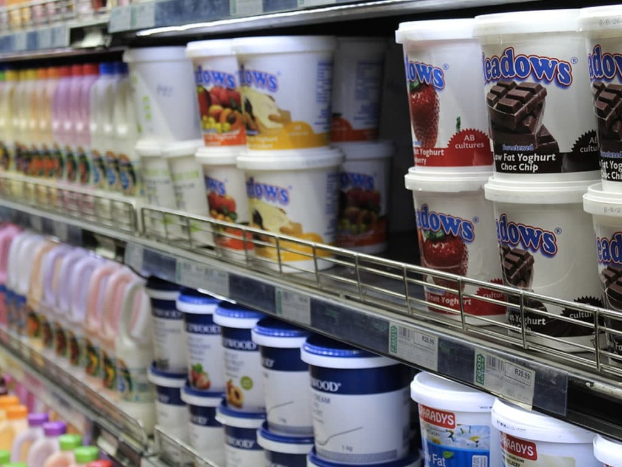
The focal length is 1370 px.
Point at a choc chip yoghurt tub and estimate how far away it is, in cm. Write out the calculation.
Position in the image: (538, 94)
Opposite edges: (520, 11), (556, 179)
Apparent size = √((556 − 520)² + (179 − 11)²) = 172 px
Actual size ≈ 14.7 cm
Depth = focal length × actual size / apparent size = 1370 × 14.7 / 172 = 117.1 cm
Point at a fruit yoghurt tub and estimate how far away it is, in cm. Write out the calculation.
Position in the image: (546, 256)
Opposite edges: (529, 182), (570, 351)
Apparent size = √((570 − 529)² + (351 − 182)²) = 174 px
Actual size ≈ 15.2 cm
Depth = focal length × actual size / apparent size = 1370 × 15.2 / 174 = 119.7 cm
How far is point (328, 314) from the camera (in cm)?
146.2
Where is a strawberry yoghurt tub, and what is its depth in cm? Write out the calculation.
Position in the image: (445, 94)
Opposite edges: (433, 20), (457, 166)
Apparent size = √((457 − 433)² + (166 − 20)²) = 148 px
Actual size ≈ 14.3 cm
Depth = focal length × actual size / apparent size = 1370 × 14.3 / 148 = 132.4 cm
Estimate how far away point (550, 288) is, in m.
1.210
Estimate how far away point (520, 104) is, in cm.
118.8
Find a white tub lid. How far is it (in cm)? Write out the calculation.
Position in the image: (536, 191)
Opposite edges: (484, 190), (585, 191)
Apparent size = √((585 − 484)² + (191 − 190)²) = 101 px
Actual size ≈ 8.8 cm
Depth = focal length × actual size / apparent size = 1370 × 8.8 / 101 = 119.4 cm
